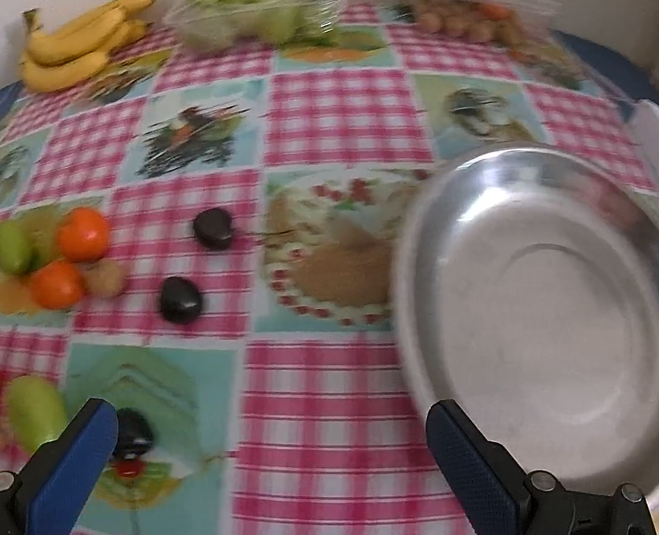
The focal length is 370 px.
depth of the spot at (129, 189)	25.2 centimetres
the spot at (418, 95) distance from viewpoint	28.9 centimetres
the spot at (332, 380) range from camera	18.1 centimetres
the spot at (198, 300) distance from viewpoint	19.0 centimetres
depth of the spot at (351, 288)	20.6 centimetres
distance from camera to the spot at (384, 86)	29.6 centimetres
distance from camera to the spot at (283, 151)	26.0 centimetres
